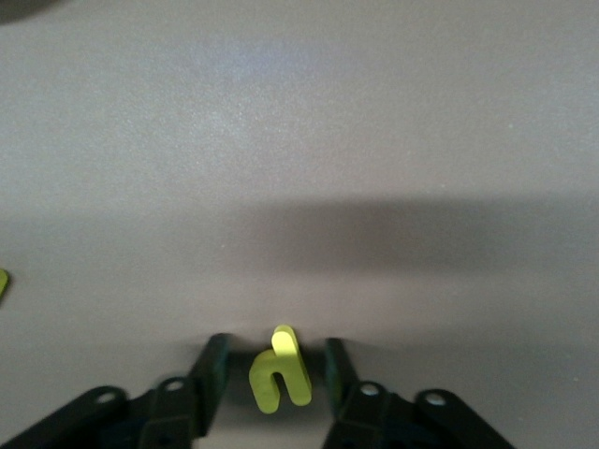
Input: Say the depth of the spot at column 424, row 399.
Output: about 0.107 meters
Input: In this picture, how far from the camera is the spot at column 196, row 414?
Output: about 0.116 meters
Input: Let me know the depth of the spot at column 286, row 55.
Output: about 0.140 meters
